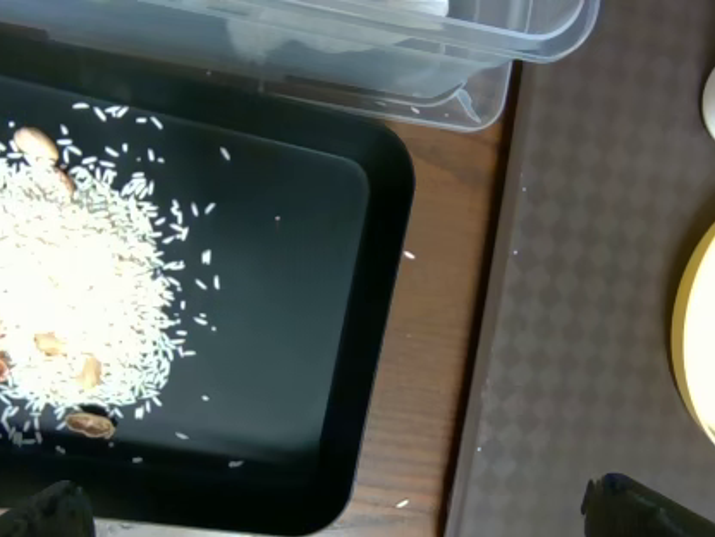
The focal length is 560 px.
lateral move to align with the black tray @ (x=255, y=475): Left: 3.9 centimetres.
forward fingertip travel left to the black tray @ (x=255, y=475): 14.5 centimetres.
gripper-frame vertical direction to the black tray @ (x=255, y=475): Down.
